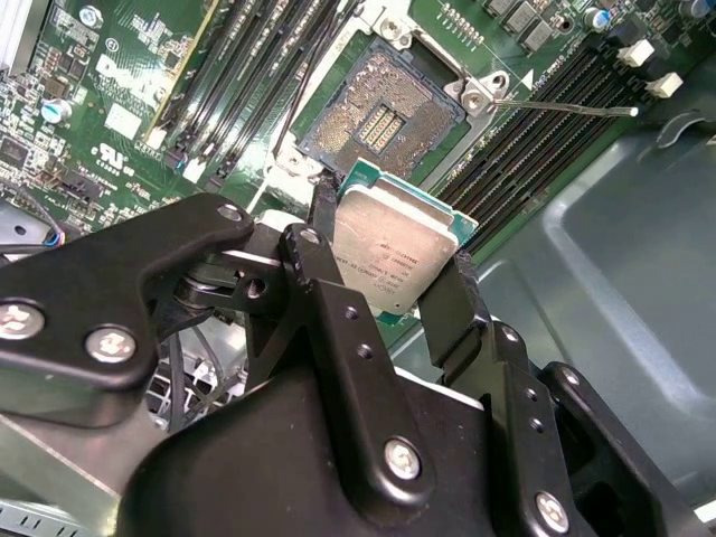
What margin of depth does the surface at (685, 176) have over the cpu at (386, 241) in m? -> approximately 0.028m
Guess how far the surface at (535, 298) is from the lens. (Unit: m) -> approximately 0.199m
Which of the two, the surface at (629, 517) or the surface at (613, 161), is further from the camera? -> the surface at (613, 161)
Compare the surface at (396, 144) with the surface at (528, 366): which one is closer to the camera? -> the surface at (528, 366)
